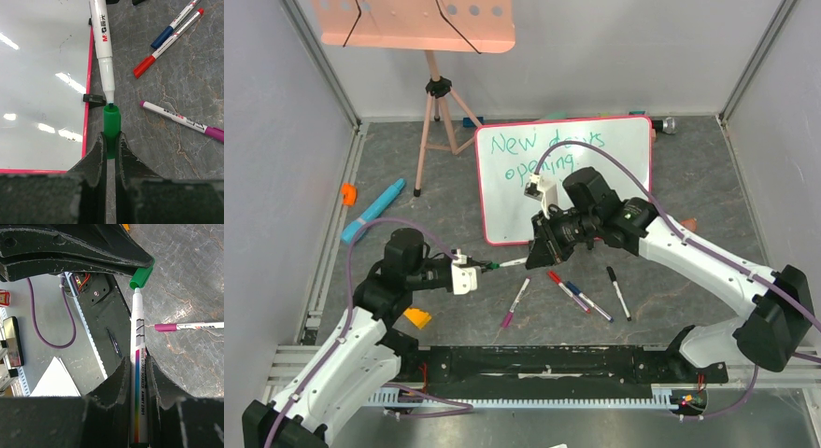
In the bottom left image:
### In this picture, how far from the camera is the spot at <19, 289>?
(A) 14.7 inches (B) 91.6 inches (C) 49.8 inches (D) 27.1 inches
D

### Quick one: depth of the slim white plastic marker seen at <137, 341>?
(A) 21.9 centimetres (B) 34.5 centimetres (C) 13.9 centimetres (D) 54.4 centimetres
C

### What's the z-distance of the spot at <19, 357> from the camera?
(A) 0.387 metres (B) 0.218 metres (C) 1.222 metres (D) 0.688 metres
D

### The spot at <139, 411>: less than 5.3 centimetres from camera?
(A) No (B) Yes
A

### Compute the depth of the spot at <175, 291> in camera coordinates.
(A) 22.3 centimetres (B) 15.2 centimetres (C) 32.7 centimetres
C

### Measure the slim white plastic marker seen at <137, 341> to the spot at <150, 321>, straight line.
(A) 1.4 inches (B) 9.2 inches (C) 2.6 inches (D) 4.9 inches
B

